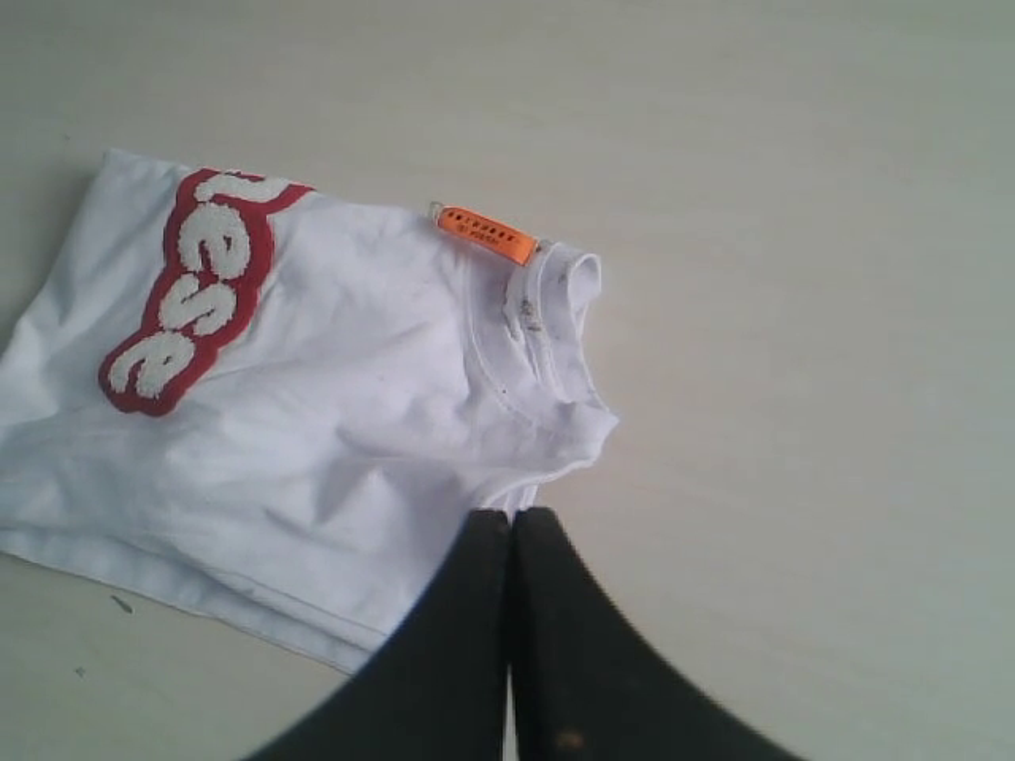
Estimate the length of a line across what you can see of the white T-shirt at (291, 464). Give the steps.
Actual size ≈ 21.5 cm
Opposite edges: (253, 632), (350, 204)
Size in pixels = √((350 - 253)² + (632 - 204)²) = 439 px
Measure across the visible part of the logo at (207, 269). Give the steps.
Actual size ≈ 13.2 cm
Opposite edges: (143, 411), (250, 176)
Size in pixels = √((250 - 143)² + (411 - 176)²) = 258 px
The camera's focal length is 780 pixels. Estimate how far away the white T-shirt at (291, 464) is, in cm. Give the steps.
Distance from the camera = focal length · actual size / size in pixels = 780 · 21.5 / 439 = 38.2 cm
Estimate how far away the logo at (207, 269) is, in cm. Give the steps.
Distance from the camera = focal length · actual size / size in pixels = 780 · 13.2 / 258 = 39.9 cm
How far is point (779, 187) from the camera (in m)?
0.428
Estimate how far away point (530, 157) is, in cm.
46.2
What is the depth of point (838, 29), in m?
0.474
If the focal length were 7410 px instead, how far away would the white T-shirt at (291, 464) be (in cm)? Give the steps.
Distance from the camera = focal length · actual size / size in pixels = 7410 · 21.5 / 439 = 362.9 cm
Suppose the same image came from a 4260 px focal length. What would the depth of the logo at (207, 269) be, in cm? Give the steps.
Distance from the camera = focal length · actual size / size in pixels = 4260 · 13.2 / 258 = 218.0 cm
